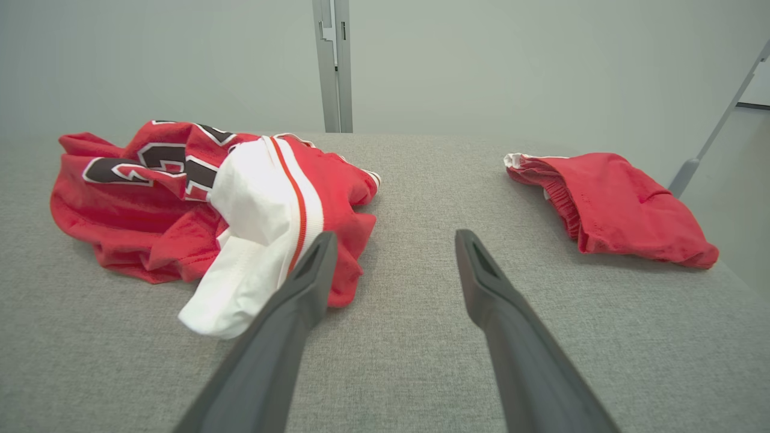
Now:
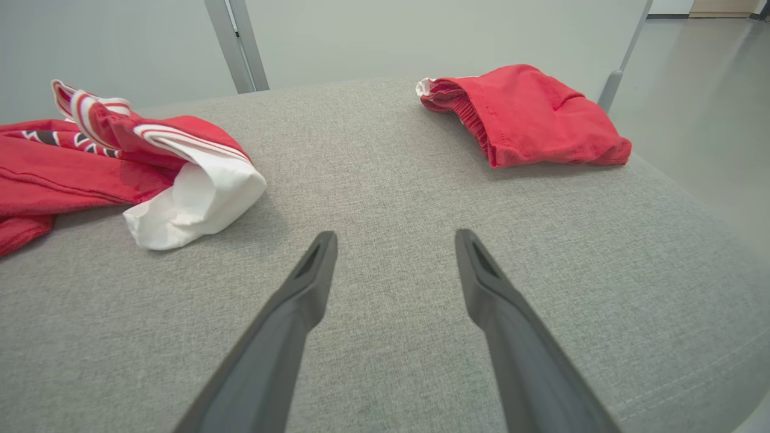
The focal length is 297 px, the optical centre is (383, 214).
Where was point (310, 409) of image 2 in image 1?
out of view
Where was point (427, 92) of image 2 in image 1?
[517, 166]
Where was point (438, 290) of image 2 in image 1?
hidden
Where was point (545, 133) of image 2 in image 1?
[636, 228]
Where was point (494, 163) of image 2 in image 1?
[583, 249]
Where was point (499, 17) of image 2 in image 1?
[579, 93]
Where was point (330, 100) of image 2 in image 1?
[420, 155]
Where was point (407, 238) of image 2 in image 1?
hidden
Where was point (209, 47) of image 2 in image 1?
[310, 85]
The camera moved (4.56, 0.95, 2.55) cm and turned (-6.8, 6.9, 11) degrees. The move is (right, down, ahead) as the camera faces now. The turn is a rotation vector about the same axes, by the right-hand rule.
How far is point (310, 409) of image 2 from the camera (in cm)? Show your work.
Match in image 1: out of view, so can't triangulate
Estimated depth ≈ 13.8 cm
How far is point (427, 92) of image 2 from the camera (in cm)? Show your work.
Match in image 1: (517, 166)
Lens distortion: small
With the camera's turn undone = (517, 166) rotated by (6.8, -6.9, -11) degrees = (465, 111)
Parallax in x = 465 - 427 = 38 px
Pixels from centre = 465 - 383 = 82 px
Depth = (focal length * move right - pixels from centre * move ahead) / parallax = (297 * 4.56 - 82 * 2.55) / 38 = (1354.32 - 209.1) / 38 = 1145.22 / 38 = 30.1 cm
